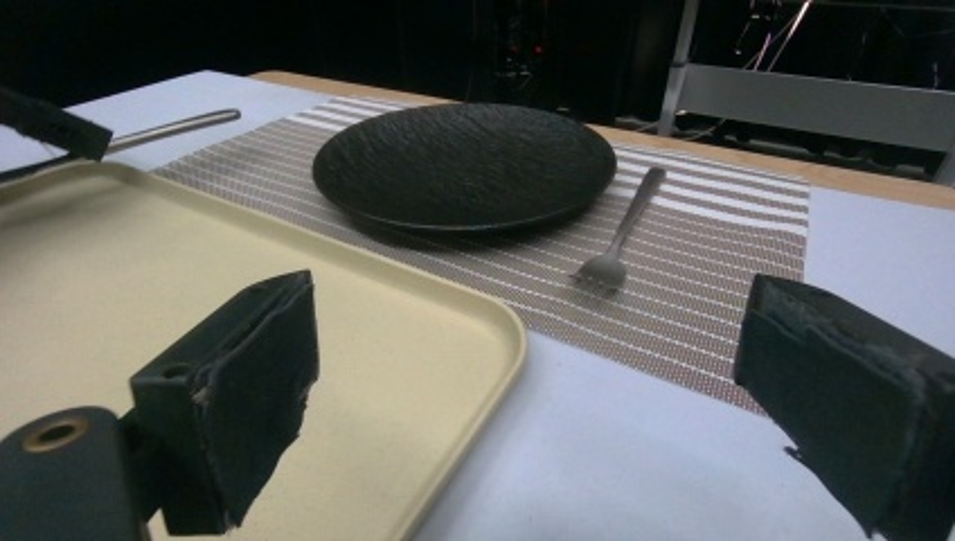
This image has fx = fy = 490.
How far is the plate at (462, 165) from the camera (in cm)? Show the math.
Physical span ~ 20.0 cm
Edge pixels: (314, 167), (613, 167)
Apparent span = 613 - 314 = 299 px
Distance = focal length * physical span / apparent span = 490 * 20.0 / 299 = 32.8 cm
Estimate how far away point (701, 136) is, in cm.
190.5
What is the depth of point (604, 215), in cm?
31.6
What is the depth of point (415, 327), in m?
0.231
